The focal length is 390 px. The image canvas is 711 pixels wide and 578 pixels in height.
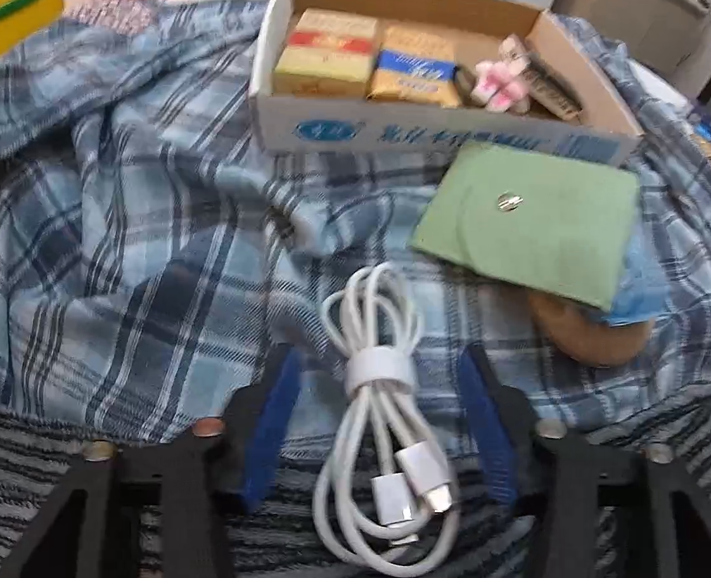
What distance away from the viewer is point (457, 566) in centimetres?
8.4

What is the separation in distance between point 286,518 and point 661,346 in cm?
19.3

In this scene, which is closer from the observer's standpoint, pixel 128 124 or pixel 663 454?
pixel 663 454

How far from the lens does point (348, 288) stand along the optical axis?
0.14 meters

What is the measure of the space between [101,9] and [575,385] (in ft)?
1.49

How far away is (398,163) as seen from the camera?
0.632ft

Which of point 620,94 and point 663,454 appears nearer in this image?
point 663,454

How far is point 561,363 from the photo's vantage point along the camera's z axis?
158mm

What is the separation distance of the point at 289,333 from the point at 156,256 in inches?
3.10

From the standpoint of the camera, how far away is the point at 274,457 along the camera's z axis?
87 millimetres

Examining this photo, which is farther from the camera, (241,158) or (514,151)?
(241,158)

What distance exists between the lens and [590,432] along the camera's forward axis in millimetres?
135

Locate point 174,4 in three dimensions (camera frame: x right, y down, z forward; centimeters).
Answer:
(-18.0, -26.5, 26.9)

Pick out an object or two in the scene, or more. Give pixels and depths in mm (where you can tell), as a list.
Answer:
- coiled white cable [383, 438]
- green pouch [528, 223]: 152 mm
- blue plaid shirt [78, 223]

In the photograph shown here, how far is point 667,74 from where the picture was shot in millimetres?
1200

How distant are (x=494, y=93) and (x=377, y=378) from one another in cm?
19.6

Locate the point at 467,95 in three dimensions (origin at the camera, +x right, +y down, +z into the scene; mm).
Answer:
(68, -117, 209)

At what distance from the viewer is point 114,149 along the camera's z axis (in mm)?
171
